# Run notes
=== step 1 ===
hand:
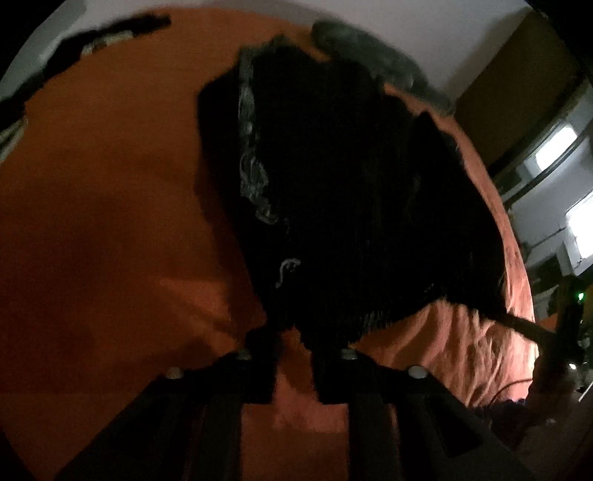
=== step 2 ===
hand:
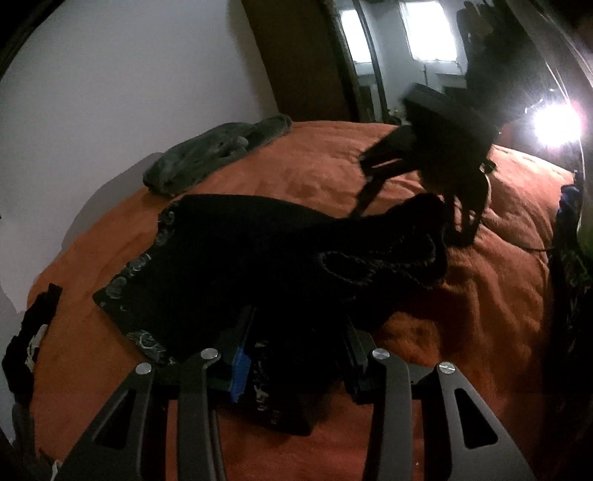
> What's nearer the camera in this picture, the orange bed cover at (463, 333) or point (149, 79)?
The nearer one is the orange bed cover at (463, 333).
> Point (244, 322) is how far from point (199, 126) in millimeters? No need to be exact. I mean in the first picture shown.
I'd say 179 mm.
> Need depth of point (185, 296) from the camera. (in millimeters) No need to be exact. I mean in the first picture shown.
Close to 121 mm.
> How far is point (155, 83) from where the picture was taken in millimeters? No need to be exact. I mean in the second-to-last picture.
It's roughly 191 mm from the lens.
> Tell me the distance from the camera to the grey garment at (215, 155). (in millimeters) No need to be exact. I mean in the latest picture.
656 mm or so.
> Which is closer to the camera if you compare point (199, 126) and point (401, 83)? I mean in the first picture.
Pretty sure it's point (199, 126).
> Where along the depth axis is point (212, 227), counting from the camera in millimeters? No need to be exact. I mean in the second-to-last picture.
The depth is 146 mm.
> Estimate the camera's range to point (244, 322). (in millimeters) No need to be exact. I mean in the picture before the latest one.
Somewhere near 128 mm.
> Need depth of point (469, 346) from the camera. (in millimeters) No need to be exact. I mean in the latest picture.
Maybe 140 mm.
